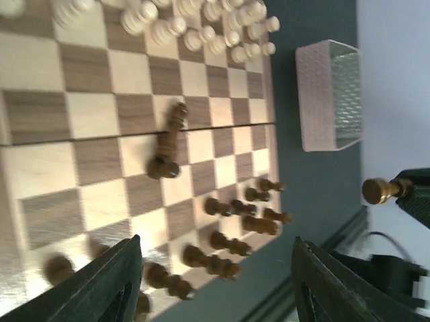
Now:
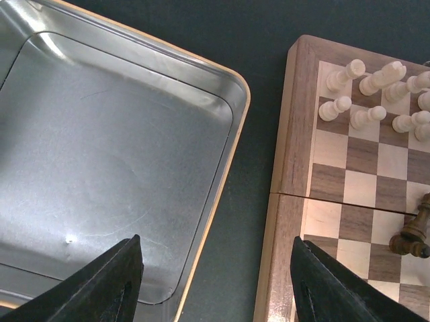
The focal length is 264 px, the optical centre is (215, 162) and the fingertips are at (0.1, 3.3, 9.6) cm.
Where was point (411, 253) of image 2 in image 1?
[164, 176]
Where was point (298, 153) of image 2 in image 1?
out of view
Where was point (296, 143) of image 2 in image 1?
out of view
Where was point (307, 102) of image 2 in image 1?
out of view
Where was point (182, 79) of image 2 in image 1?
out of view
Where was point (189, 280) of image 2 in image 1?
out of view
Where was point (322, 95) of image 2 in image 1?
out of view
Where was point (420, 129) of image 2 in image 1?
[154, 28]
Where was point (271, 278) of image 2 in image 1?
out of view
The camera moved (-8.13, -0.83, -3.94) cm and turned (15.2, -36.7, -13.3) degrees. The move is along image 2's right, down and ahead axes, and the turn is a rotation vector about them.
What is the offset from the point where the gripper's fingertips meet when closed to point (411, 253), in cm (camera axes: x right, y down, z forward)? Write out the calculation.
In image 1: (164, 176)
Lens distortion: small
With the camera's turn undone = (164, 176) rotated by (-15.2, 36.7, 13.3) degrees = (332, 263)
Shift in x = 332 - 411 = -79 px
Pixels from centre = 332 - 215 = 117 px
Depth = (focal length · move right - pixels from centre · move ahead) / shift = (264 · (-8.13) - 117 · (-3.94)) / (-79) = (-2146.32 - (-460.98)) / (-79) = -1685.34 / (-79) = 21.3 cm
Right of the camera ≈ 16.0 cm
Down from the camera ≈ 7.5 cm
Offset = (right, down, depth) - fingertips = (16.0, 7.5, 21.3) - (0.1, 3.3, 9.6) = (15.9, 4.2, 11.7) cm
Between the fingers? no
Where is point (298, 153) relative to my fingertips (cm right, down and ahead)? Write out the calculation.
In image 1: out of view, so can't triangulate
Estimated depth ≈ 21.7 cm
Right of the camera = (x - centre x) · depth / focal length = (298 - 215) · 21.7 / 264 = 6.8 cm
Down from the camera = (y - centre y) · depth / focal length = (153 - 162) · 21.7 / 264 = -0.7 cm
Offset = (right, down, depth) - fingertips = (6.8, -0.7, 21.7) - (0.1, 3.3, 9.6) = (6.7, -4.0, 12.1) cm
Between the fingers? no
